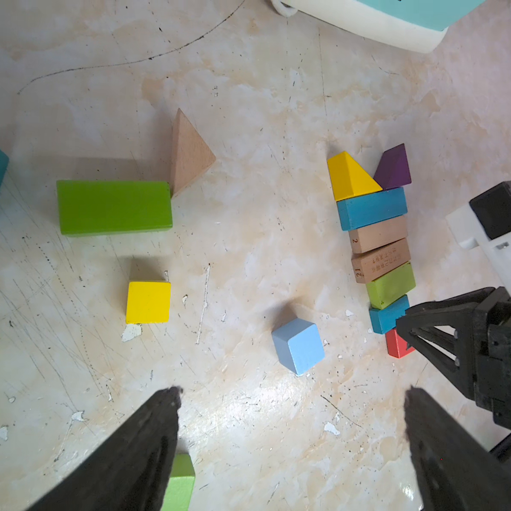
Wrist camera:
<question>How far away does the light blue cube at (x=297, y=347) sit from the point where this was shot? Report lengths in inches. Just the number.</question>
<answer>9</answer>
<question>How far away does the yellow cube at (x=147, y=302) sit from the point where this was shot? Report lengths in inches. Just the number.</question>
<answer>7</answer>
